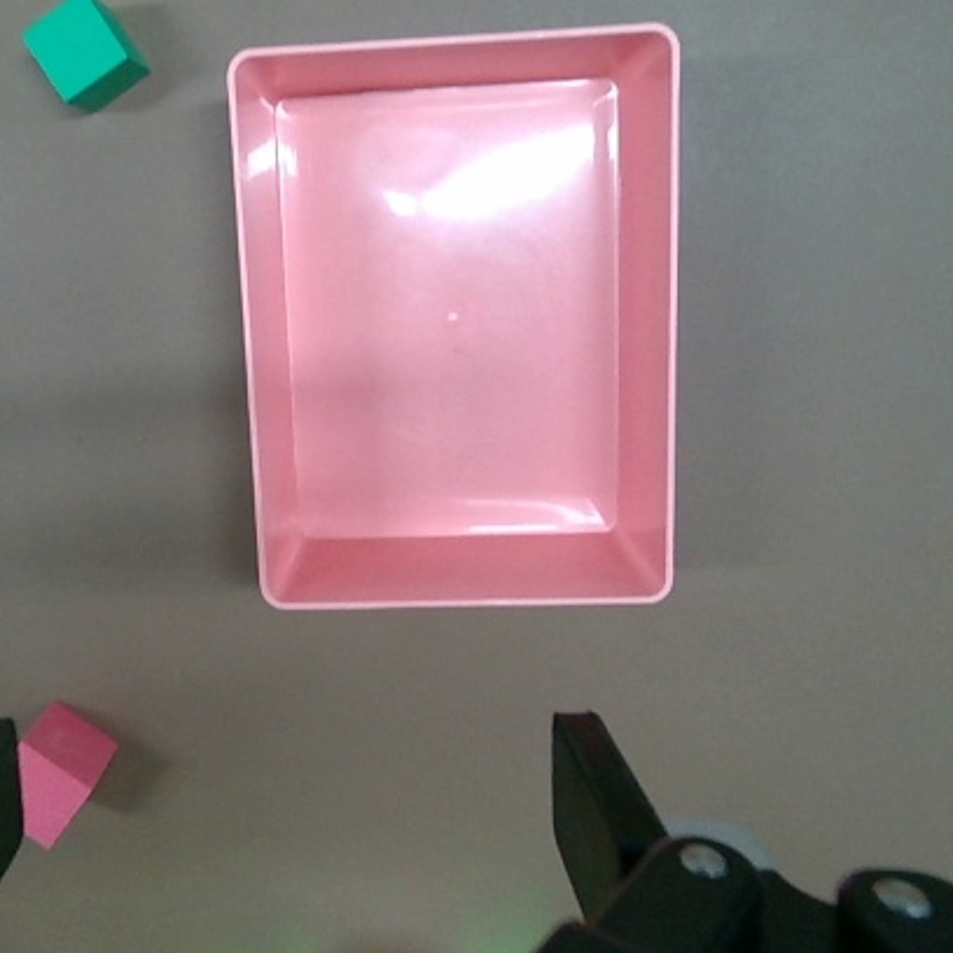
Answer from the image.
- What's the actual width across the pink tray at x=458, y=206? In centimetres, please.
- Approximately 24.5 cm.
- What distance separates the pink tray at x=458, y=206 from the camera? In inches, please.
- I'd say 23.2 in.
